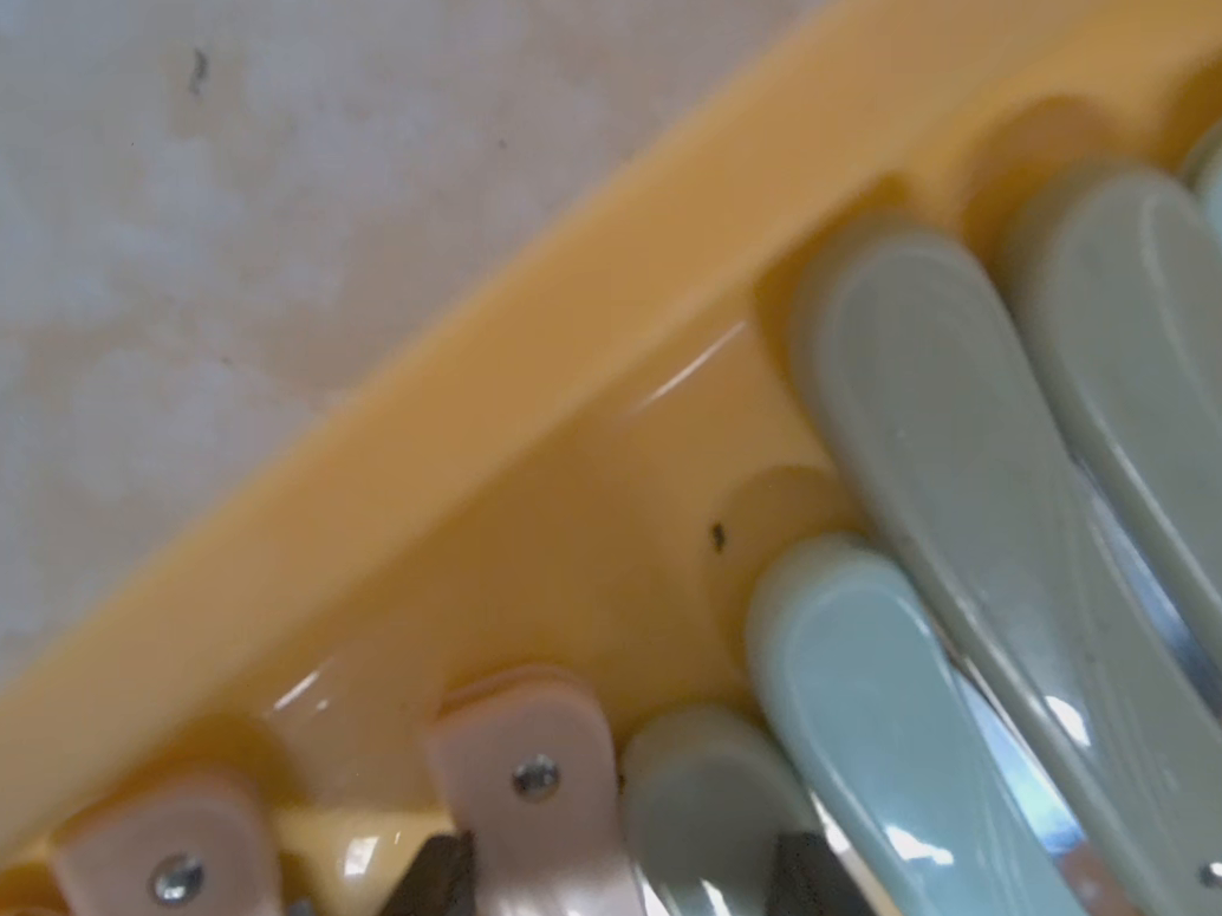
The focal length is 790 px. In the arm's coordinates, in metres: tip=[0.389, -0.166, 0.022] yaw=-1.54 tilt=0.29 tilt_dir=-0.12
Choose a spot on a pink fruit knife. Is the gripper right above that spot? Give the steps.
Pink fruit knife: at (544, 883)
Where the gripper would land: (592, 844)
Error right in the image ≈ -0.006 m
Error up in the image ≈ -0.002 m
Image right, in the arm's axes = (cos(yaw), sin(yaw)) = (cos(-1.54), sin(-1.54)) = (0.031, -1.000)
Image up, in the arm's axes = (-sin(yaw), cos(yaw)) = (1.000, 0.031)
Move = error right × image right + error up × image up = -0.006 × (0.031, -1.000) + (-0.002) × (1.000, 0.031) = (-0.002, 0.006) m
Target = tip + move = (0.389, -0.166) + (-0.002, 0.006) = (0.387, -0.160) m
Distance to move = √((-0.002)² + 0.006²) = 0.006 m
Lined up (within 0.02 m)? 0.006 < 0.02, so yes
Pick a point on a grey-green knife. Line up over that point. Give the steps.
Grey-green knife: at (704, 798)
Where the gripper would land: (592, 844)
Error right in the image ≈ 0.012 m
Error up in the image ≈ 0.009 m
Image right, in the arm's axes = (cos(yaw), sin(yaw)) = (cos(-1.54), sin(-1.54)) = (0.031, -1.000)
Image up, in the arm's axes = (-sin(yaw), cos(yaw)) = (1.000, 0.031)
Move = error right × image right + error up × image up = 0.012 × (0.031, -1.000) + 0.009 × (1.000, 0.031) = (0.009, -0.012) m
Target = tip + move = (0.389, -0.166) + (0.009, -0.012) = (0.398, -0.178) m
Distance to move = √(0.009² + (-0.012)²) = 0.015 m
Lined up before moving (within 0.02 m)? 0.015 < 0.02, so yes
